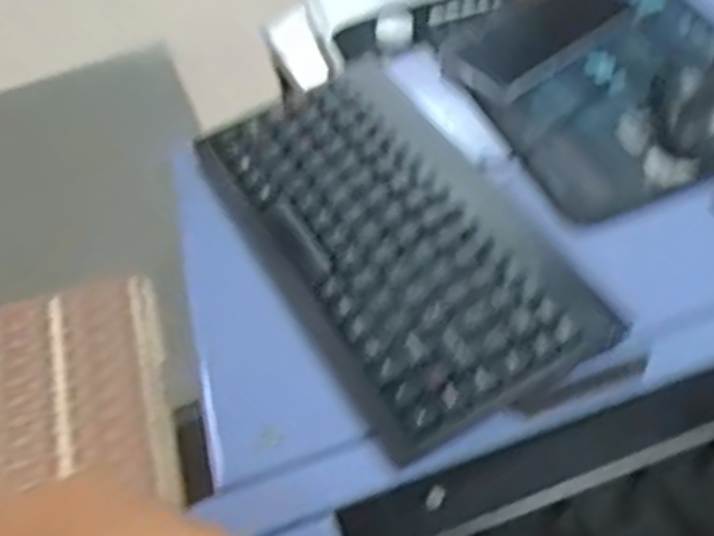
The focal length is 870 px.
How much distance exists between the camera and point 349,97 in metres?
0.605

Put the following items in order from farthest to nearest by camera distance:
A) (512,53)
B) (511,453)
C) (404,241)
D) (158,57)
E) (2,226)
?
(158,57) > (2,226) > (512,53) > (404,241) > (511,453)

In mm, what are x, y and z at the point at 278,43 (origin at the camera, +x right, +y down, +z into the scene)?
(-109, -311, 1211)

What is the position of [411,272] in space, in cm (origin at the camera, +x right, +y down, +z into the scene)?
(3.2, 0.3, 50.3)

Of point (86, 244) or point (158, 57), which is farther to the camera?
point (158, 57)

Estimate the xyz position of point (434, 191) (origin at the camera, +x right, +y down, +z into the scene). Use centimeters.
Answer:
(4.8, -4.7, 53.7)

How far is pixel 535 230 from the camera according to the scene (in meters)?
0.519

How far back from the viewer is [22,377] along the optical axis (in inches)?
34.44

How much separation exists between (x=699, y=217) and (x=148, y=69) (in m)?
0.802

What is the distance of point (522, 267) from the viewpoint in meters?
0.495

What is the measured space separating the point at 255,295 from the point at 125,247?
1.849 feet

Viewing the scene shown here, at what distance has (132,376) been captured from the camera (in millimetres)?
854

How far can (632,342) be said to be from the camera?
486mm

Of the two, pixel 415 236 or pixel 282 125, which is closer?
pixel 415 236

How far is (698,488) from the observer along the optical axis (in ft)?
1.433

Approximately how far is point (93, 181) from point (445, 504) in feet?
2.544

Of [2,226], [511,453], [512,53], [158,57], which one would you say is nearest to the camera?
[511,453]

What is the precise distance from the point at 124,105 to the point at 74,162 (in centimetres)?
9.7

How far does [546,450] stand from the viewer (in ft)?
1.466

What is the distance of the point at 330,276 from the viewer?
0.512m

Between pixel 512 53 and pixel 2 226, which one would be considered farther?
pixel 2 226

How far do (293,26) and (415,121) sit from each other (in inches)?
27.33

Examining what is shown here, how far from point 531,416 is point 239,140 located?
28.1 centimetres
